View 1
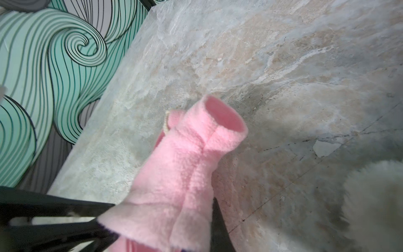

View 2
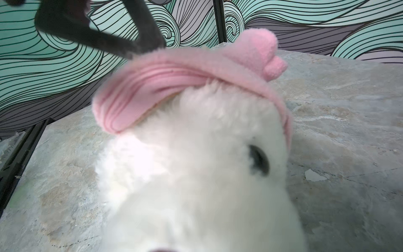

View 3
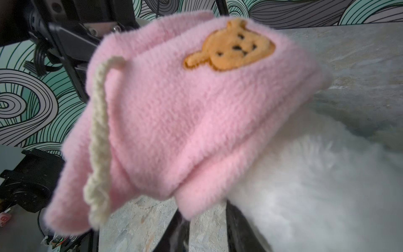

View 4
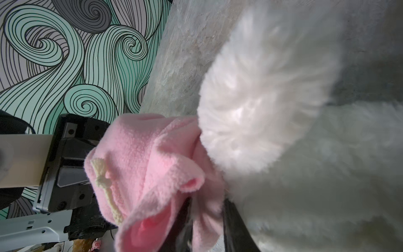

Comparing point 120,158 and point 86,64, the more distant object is point 86,64.
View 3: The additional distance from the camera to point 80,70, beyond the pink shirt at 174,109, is 6.4 centimetres.
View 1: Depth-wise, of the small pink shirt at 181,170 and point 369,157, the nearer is the small pink shirt at 181,170.
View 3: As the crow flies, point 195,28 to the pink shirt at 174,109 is 4.3 centimetres.
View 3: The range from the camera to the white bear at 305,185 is 6.1 centimetres.
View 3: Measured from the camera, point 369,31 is 30.4 centimetres away.
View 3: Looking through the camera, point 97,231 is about 28.8 centimetres away.
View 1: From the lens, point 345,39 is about 15.8 centimetres away.
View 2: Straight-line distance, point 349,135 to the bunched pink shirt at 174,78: 24.9 centimetres.
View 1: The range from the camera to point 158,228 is 6.5 centimetres.
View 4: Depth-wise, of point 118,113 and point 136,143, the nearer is point 136,143.
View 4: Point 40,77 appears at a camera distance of 48.4 centimetres.
